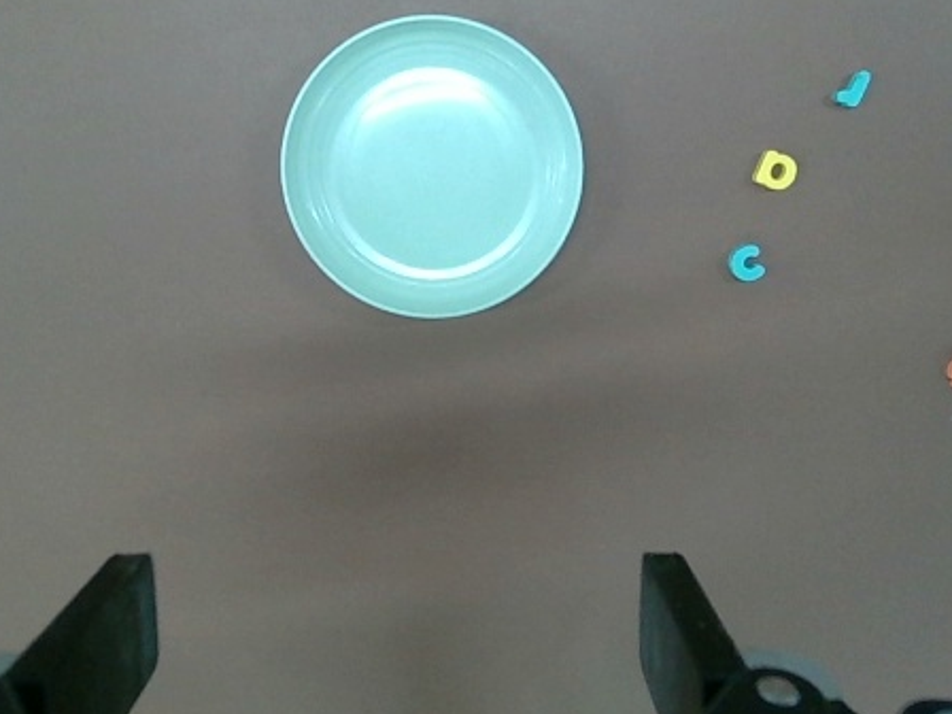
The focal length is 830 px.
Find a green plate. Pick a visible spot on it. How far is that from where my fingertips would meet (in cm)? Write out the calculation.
Where the fingertips would meet: pixel (401, 571), depth ≈ 16.4 cm
Green plate: pixel (430, 166), depth ≈ 55.7 cm
Forward = object depth - fingertip depth = 55.7 - 16.4 = 39.3 cm
Right of the fingertips ≈ -0.5 cm
Down from the fingertips ≈ -12.5 cm
Total distance = √(forward² + right² + down²) = √(39.3² + (-0.5)² + (-12.5)²) = 41.2 cm
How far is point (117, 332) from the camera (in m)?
0.58
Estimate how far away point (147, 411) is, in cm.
58.8
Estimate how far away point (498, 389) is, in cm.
58.6
